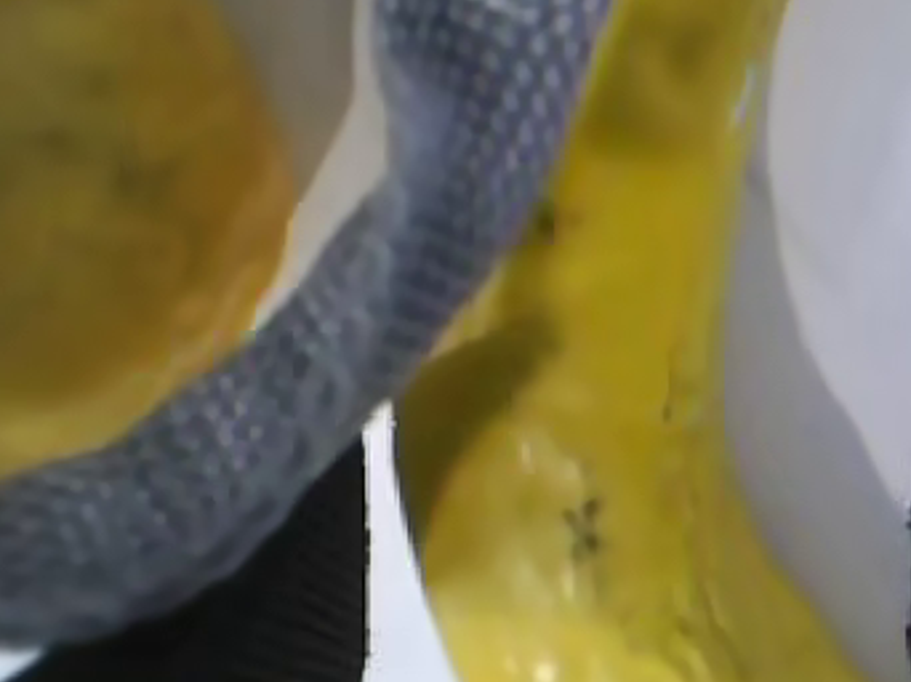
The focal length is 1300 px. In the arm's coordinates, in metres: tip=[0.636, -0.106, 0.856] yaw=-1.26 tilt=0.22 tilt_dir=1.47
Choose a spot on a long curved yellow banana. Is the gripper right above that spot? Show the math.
Long curved yellow banana: pixel (653, 675)
Where the gripper would land: (634, 508)
Error right in the picture ≈ 0.001 m
Error up in the picture ≈ -0.018 m
Picture right, in the arm's axes = (cos(yaw), sin(yaw)) = (cos(-1.26), sin(-1.26)) = (0.306, -0.952)
Picture up, in the arm's axes = (-sin(yaw), cos(yaw)) = (0.952, 0.306)
Move = error right × picture right + error up × picture up = 0.001 × (0.306, -0.952) + (-0.018) × (0.952, 0.306) = (-0.017, -0.006) m
New position = tip + move = (0.636, -0.106) + (-0.017, -0.006) = (0.619, -0.112) m
Length of the move = √((-0.017)² + (-0.006)²) = 0.018 m
Lined up (within 0.02 m)? 0.018 < 0.02, so yes
